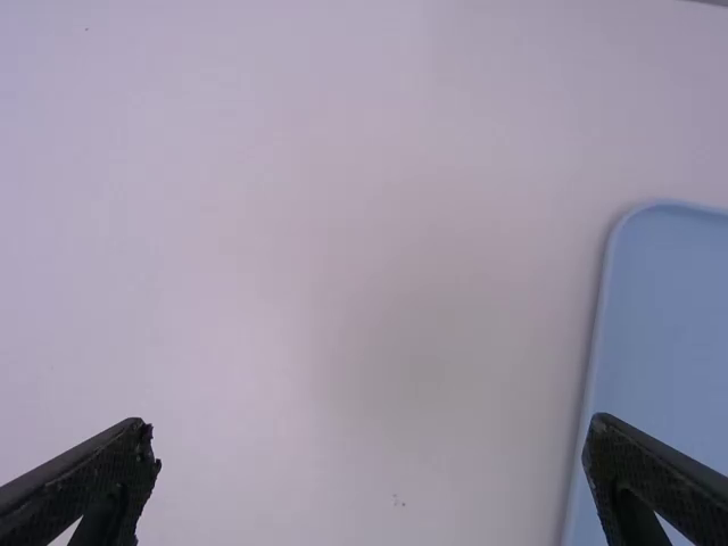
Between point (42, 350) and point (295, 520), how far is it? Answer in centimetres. about 18.5 centimetres
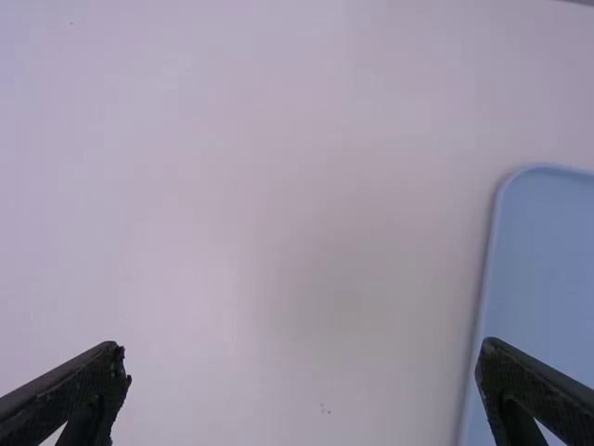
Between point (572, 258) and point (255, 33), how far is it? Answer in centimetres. about 29.7 centimetres
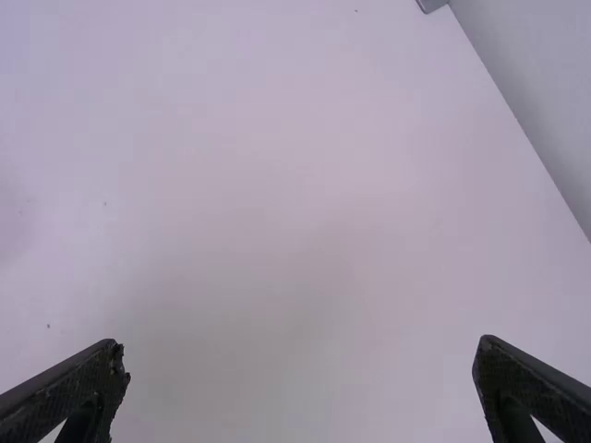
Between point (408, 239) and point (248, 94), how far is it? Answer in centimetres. about 14.3 centimetres
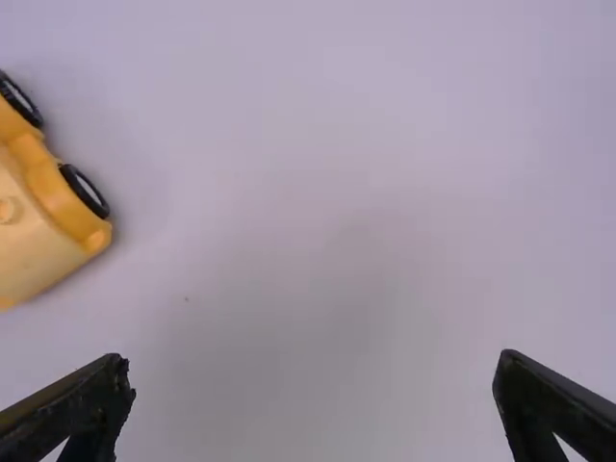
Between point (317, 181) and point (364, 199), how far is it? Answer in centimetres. about 2.7 centimetres
